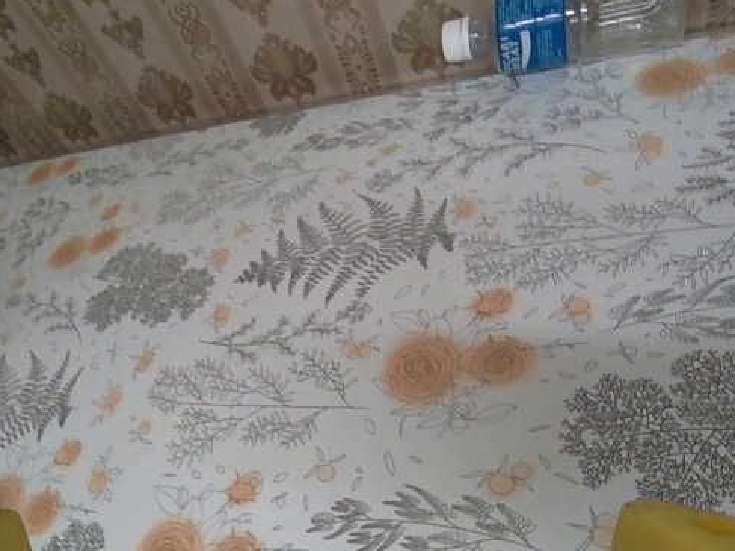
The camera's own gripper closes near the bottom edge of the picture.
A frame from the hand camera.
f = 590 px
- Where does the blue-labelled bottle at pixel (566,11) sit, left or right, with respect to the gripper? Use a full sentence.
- To line up with the blue-labelled bottle at pixel (566,11), the gripper must shift right.
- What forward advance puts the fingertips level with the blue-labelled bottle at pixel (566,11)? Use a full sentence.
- The approach depth from the fingertips to the blue-labelled bottle at pixel (566,11) is about 37.1 cm.
